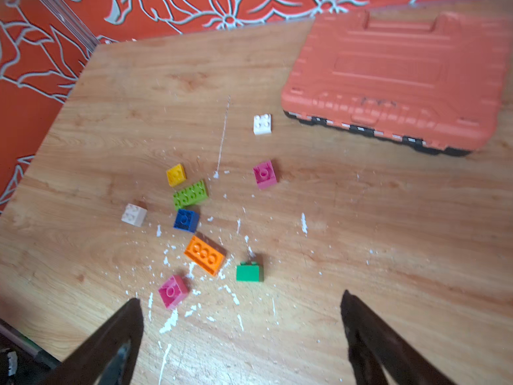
(1) In this picture, how far from the camera is the green brick at pixel (x=193, y=194)? A rough figure will do.
Solution: 396 millimetres
(2) In this picture, how far from the camera is the magenta brick at pixel (x=173, y=290)? A rough figure will do.
Solution: 342 millimetres
(3) In this picture, how far from the camera is the blue brick at pixel (x=186, y=222)? A rough figure will do.
Solution: 368 millimetres
(4) Determine the left-right offset of the magenta brick at pixel (x=173, y=290) from the fingertips. A rough figure will do.
Solution: left by 109 millimetres
(5) How big is the sideways gap from the hand to the green brick at pixel (x=193, y=194), and which way? A rough figure will do.
Solution: left by 91 millimetres
(6) L/R offset to the blue brick at pixel (x=186, y=222) from the tips? A rough figure will do.
Solution: left by 96 millimetres
